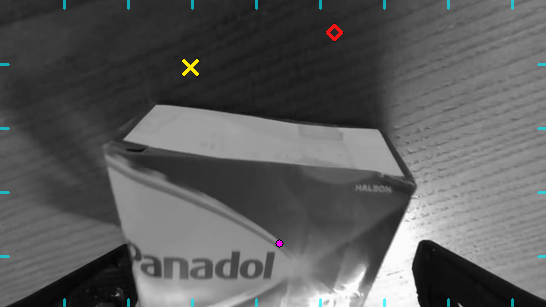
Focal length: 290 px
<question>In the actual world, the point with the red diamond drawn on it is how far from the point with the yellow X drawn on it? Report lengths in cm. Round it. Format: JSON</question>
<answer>{"answer_cm": 4}</answer>
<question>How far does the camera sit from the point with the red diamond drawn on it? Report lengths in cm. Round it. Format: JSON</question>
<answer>{"answer_cm": 8}</answer>
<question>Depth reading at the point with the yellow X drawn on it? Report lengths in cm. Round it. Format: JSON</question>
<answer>{"answer_cm": 8}</answer>
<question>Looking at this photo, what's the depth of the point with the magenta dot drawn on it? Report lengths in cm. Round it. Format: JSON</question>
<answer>{"answer_cm": 7}</answer>
